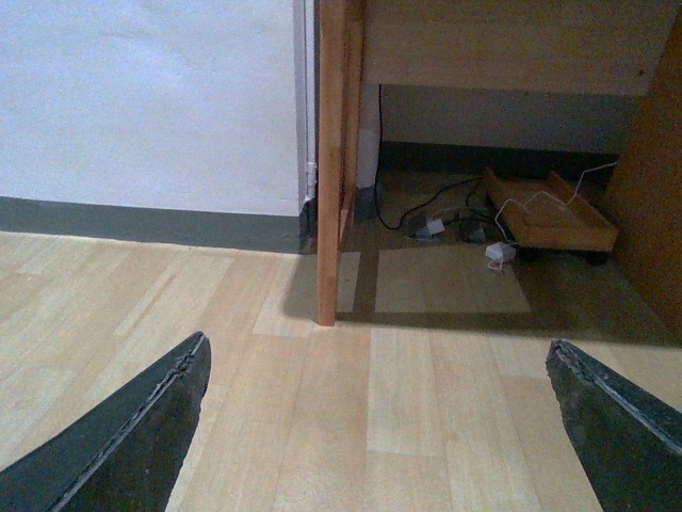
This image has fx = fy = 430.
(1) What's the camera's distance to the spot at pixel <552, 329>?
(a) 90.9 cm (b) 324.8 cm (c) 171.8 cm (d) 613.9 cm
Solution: a
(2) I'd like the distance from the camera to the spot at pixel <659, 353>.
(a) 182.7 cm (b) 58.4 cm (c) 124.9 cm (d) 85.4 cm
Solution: d
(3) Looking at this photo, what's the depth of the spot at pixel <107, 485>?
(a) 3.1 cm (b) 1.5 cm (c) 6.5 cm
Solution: c
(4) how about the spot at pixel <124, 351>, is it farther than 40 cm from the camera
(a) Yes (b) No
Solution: a
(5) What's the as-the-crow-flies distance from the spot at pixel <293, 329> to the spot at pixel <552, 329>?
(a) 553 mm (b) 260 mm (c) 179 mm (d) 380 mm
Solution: a
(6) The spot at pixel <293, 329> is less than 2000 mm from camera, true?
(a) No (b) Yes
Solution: b
